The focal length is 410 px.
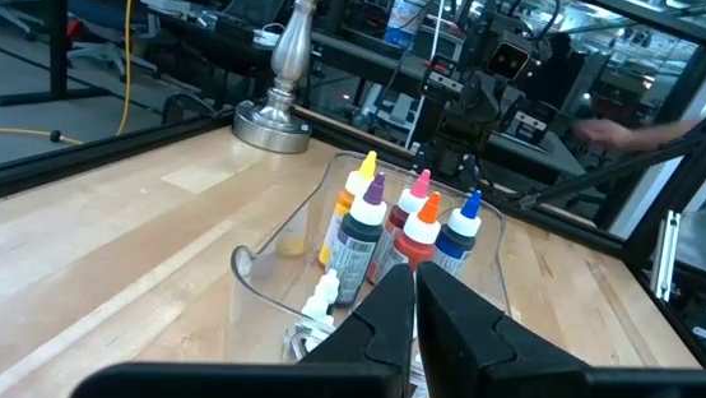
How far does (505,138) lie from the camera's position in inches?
40.91

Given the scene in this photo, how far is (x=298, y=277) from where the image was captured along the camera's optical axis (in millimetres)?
383

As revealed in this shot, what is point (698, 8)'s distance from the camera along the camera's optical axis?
5.262 feet

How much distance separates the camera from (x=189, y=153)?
0.546 metres

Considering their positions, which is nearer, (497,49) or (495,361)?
(495,361)

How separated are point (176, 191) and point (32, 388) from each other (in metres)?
0.254

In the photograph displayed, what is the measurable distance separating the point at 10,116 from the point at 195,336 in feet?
9.386

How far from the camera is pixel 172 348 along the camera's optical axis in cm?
27.2

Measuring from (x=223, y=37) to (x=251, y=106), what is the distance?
1438 millimetres

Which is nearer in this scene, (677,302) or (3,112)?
(677,302)

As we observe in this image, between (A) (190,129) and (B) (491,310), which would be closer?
(B) (491,310)

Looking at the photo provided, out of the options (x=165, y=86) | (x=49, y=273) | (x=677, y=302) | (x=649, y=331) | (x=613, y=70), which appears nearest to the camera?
(x=49, y=273)

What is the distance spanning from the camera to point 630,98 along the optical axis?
2.166 meters

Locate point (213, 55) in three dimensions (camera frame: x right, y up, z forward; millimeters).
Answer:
(-675, 694, 2040)

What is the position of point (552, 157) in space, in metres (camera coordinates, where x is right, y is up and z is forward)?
(0.515, 0.107, 1.046)

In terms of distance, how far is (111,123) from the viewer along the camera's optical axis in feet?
9.037

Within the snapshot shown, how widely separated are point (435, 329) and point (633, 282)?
28.05 inches

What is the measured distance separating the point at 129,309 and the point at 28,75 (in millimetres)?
3553

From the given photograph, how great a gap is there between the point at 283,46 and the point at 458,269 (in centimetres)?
43.2

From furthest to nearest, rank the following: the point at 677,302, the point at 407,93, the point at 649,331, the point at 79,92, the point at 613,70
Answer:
the point at 79,92 > the point at 613,70 > the point at 407,93 > the point at 677,302 > the point at 649,331

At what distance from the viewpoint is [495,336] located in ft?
0.216

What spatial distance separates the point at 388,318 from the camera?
0.238 ft

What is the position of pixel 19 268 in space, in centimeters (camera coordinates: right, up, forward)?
(-23.3, -4.9, 29.3)
